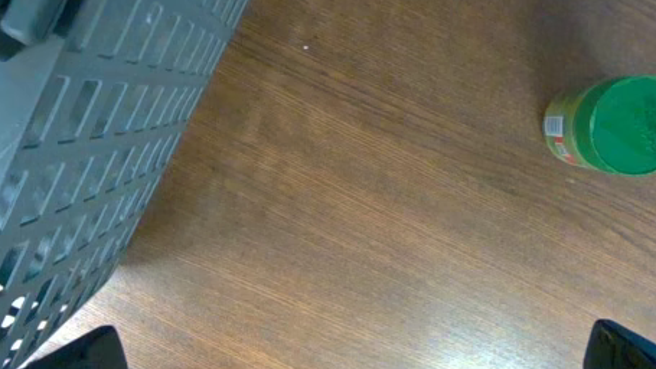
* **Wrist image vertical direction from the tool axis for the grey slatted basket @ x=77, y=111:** up
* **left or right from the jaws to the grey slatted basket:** left
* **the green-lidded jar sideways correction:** right by 16.9 centimeters
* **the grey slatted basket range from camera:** 18.3 centimeters
